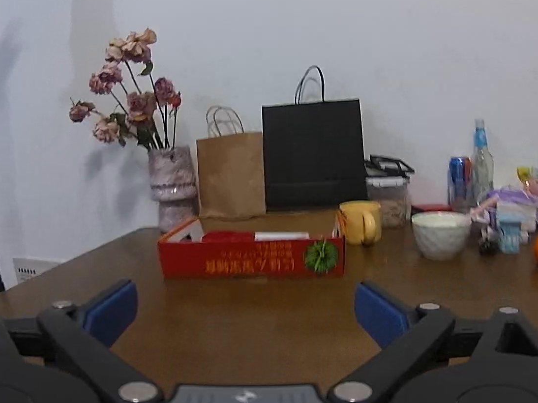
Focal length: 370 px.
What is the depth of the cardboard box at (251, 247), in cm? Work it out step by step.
Real span ≈ 32.5 cm
Endpoints: (159, 252), (344, 242)
Span in the image = sqrt((344 - 159)^2 + (252 - 242)^2) = 185 px
Depth = focal length * real span / span in the image = 370 * 32.5 / 185 = 65.0 cm
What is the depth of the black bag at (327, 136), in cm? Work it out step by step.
Real span ≈ 25.0 cm
Endpoints: (263, 140), (362, 134)
Span in the image = sqrt((362 - 263)^2 + (140 - 134)^2) = 99 px
Depth = focal length * real span / span in the image = 370 * 25.0 / 99 = 93.4 cm
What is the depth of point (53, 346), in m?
0.073
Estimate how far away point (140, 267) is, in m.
0.738
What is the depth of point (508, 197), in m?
0.654
